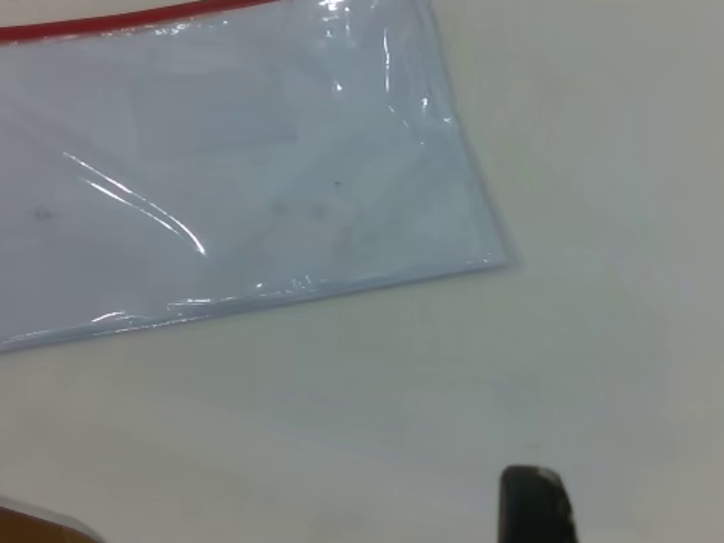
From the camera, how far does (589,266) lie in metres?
0.548

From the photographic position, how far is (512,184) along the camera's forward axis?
0.573 m

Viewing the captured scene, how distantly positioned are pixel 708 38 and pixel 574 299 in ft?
0.809

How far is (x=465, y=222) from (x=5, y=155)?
276 mm

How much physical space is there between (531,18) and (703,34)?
0.123 m

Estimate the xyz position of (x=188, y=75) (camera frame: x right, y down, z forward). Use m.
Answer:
(-0.111, -0.126, 0.596)

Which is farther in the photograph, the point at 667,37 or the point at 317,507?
the point at 667,37

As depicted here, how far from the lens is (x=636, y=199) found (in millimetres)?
575

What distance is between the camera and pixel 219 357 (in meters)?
0.501

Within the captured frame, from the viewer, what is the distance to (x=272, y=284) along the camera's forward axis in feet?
1.722

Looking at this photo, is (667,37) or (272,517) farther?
(667,37)

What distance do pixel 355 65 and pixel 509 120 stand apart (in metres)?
0.107

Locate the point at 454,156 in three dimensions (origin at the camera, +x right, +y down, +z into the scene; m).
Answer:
(0.058, -0.072, 0.579)

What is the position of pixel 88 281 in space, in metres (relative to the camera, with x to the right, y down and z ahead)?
(-0.151, 0.006, 0.518)

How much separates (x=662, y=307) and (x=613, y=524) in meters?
0.136

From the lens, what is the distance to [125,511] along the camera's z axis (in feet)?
1.494

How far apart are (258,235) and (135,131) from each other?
10.6 centimetres

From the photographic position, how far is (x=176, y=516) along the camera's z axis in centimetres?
45.6

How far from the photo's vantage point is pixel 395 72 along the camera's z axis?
60.8 cm

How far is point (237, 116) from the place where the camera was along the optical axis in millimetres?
582
